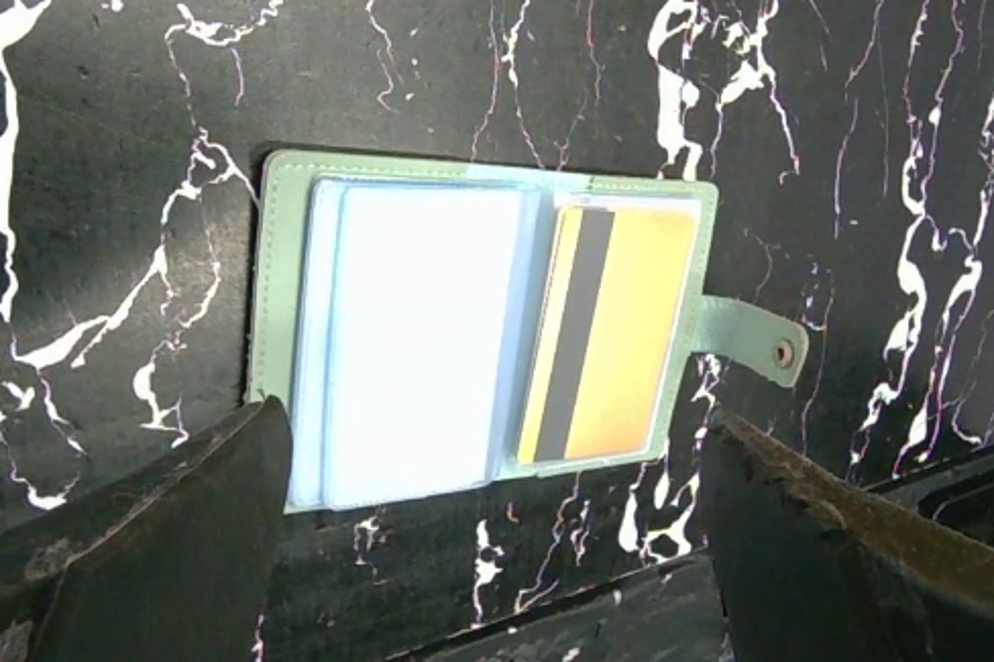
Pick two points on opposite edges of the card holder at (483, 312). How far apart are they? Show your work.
Real span ≈ 9.9 cm
Edge pixels: (518, 475), (539, 172)
Span in pixels = √((539 − 518)² + (475 − 172)²) = 304 px
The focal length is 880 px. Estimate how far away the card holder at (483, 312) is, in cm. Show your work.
Distance = focal length × real span ÷ span in pixels = 880 × 9.9 ÷ 304 = 28.7 cm
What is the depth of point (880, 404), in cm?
40.3
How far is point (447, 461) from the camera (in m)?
0.27
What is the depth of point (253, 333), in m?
0.23
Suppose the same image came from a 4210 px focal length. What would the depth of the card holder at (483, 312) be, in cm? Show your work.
Distance = focal length × real span ÷ span in pixels = 4210 × 9.9 ÷ 304 = 137.1 cm
